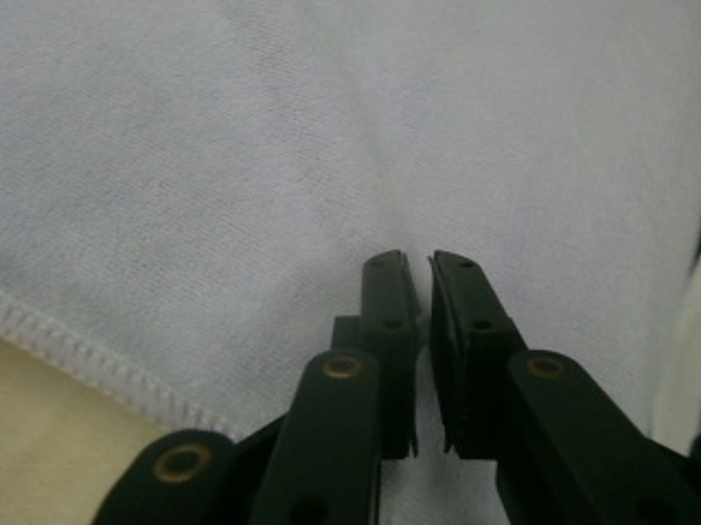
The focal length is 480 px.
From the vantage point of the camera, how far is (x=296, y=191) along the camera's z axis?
4.94 inches

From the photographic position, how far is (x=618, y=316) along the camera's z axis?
160mm

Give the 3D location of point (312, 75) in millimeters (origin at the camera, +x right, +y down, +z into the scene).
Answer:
(-11, -56, 143)

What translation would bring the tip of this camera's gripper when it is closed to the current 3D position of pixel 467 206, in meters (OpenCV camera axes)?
(0.024, -0.026, 0.043)

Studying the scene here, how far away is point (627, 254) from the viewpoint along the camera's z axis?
0.560ft

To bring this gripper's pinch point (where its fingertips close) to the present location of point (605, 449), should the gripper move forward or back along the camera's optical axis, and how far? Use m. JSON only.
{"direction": "back", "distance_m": 0.059}

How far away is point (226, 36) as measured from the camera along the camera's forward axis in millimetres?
138

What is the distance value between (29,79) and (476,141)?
0.13 metres

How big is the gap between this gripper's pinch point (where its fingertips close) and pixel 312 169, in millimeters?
44

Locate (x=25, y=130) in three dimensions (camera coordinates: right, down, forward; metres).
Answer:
(-0.071, -0.029, 0.107)

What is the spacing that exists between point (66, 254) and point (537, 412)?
9.3cm

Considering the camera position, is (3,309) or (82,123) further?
(82,123)

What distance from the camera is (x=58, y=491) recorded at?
105mm

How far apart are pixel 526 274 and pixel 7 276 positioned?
137 mm

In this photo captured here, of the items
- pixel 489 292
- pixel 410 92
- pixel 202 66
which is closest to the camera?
pixel 489 292

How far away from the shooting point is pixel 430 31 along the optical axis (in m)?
0.18

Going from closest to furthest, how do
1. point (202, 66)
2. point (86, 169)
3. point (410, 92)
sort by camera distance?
point (86, 169), point (202, 66), point (410, 92)

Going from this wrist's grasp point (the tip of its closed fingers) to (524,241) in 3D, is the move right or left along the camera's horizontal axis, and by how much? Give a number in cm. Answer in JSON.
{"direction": "right", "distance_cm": 4.4}

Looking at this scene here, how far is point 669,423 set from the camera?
182 mm

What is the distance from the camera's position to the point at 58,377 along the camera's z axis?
0.306 feet

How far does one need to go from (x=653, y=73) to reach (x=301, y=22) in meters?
0.16

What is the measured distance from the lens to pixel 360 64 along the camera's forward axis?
163 mm

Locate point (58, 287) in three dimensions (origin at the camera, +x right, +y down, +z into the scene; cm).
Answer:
(-5.8, 0.5, 9.7)

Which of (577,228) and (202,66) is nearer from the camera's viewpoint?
(202,66)

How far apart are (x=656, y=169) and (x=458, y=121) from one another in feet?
0.30

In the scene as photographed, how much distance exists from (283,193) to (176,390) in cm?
5.5

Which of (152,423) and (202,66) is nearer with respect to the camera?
(152,423)
